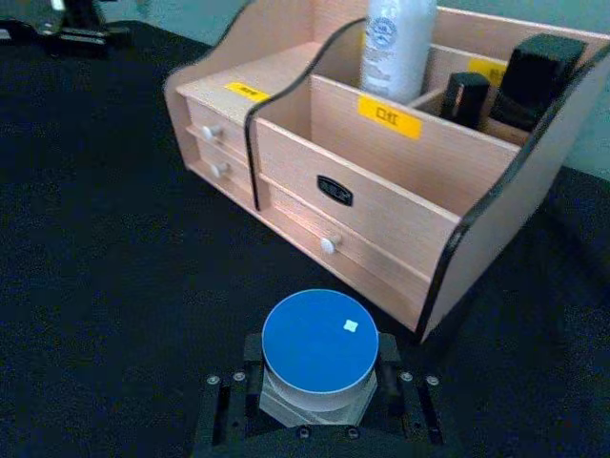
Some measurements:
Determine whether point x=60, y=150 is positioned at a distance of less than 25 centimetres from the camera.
nope
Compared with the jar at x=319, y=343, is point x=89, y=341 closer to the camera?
nope
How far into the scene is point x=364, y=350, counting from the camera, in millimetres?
about 144 millimetres
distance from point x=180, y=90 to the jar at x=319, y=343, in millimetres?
about 269 millimetres
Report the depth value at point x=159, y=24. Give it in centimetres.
about 76.4 centimetres
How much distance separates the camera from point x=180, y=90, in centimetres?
about 32.5 centimetres
